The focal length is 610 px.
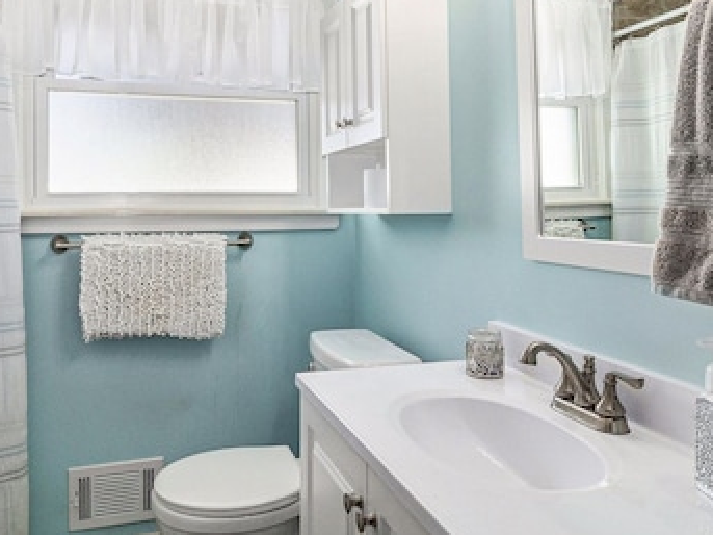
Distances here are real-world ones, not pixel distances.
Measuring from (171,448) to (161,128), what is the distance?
1.13 meters

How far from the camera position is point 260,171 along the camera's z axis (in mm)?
2257

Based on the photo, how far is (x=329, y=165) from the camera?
2.11 m

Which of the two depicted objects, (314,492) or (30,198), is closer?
(314,492)

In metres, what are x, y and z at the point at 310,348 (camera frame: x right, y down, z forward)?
(-0.16, 0.27, 2.12)

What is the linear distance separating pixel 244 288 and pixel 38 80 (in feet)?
3.29

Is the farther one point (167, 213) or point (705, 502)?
point (167, 213)

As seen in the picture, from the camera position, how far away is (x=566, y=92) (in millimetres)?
1221

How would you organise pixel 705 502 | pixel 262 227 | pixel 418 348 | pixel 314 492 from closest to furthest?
pixel 705 502
pixel 314 492
pixel 418 348
pixel 262 227

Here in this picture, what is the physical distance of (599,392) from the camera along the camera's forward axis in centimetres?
114

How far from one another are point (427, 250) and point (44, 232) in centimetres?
125

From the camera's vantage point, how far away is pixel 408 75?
1593 millimetres

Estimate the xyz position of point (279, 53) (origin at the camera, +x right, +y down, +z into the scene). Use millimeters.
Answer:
(-283, -781, 2132)

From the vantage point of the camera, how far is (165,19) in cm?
198

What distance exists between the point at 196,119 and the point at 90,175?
42cm

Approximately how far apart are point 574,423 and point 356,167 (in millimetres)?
1227

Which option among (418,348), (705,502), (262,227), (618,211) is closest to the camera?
(705,502)

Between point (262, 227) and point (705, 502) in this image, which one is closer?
point (705, 502)

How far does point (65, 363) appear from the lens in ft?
6.56

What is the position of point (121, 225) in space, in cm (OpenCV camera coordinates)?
(-80, -15, 202)

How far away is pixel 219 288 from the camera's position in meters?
2.06

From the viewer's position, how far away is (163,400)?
2.12 meters

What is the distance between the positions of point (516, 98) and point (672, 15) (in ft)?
1.33
